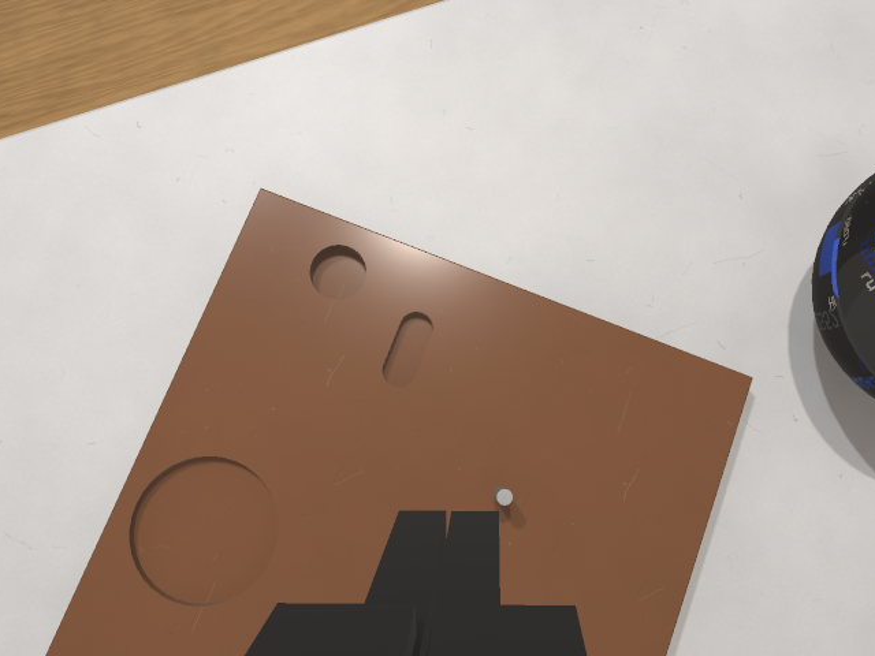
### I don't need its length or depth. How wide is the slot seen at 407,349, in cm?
approximately 1.1 cm

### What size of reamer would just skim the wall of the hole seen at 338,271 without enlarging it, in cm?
approximately 1.9 cm

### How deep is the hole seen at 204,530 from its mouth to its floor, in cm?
approximately 0.4 cm

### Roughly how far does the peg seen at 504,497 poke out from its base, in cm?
approximately 1.3 cm

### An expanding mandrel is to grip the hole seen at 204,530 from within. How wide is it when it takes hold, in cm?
approximately 4.5 cm

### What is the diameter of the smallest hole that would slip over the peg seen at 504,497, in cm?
approximately 0.5 cm

